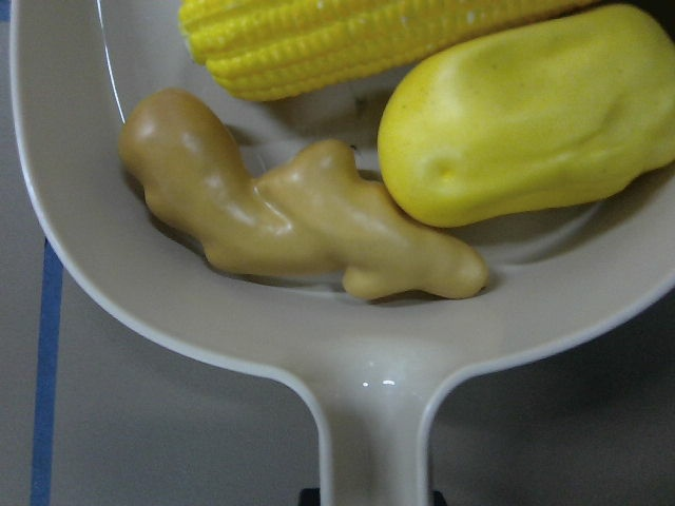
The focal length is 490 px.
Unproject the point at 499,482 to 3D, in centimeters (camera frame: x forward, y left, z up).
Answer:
(18.8, -6.2, -8.7)

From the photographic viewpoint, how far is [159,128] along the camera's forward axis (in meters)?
0.16

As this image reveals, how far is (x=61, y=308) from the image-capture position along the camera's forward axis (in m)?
0.22

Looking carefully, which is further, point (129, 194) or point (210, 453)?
point (210, 453)

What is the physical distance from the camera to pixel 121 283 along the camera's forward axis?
155mm

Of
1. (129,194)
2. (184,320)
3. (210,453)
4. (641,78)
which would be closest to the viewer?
(641,78)

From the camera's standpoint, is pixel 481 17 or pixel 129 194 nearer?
pixel 481 17

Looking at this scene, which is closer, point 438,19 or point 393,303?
point 438,19

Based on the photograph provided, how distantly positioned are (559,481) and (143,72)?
0.735 feet

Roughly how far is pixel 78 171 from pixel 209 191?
50 mm

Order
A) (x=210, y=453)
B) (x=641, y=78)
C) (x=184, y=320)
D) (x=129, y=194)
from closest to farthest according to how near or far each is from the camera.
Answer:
(x=641, y=78)
(x=184, y=320)
(x=129, y=194)
(x=210, y=453)

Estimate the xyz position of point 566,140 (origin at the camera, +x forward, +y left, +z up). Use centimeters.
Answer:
(13.0, -6.1, 3.1)

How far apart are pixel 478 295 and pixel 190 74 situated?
13.6 cm

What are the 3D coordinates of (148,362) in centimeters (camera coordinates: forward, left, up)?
(21.0, 8.1, -4.6)

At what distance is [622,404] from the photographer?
0.18 meters

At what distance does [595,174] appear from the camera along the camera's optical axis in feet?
0.44

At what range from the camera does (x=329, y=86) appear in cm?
18.2

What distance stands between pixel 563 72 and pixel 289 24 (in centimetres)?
7.7

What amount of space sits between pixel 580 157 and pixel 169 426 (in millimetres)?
186

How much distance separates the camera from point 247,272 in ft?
0.56

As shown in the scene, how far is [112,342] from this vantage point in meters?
0.21

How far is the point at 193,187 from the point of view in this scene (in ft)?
0.53

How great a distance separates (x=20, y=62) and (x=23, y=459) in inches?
6.73
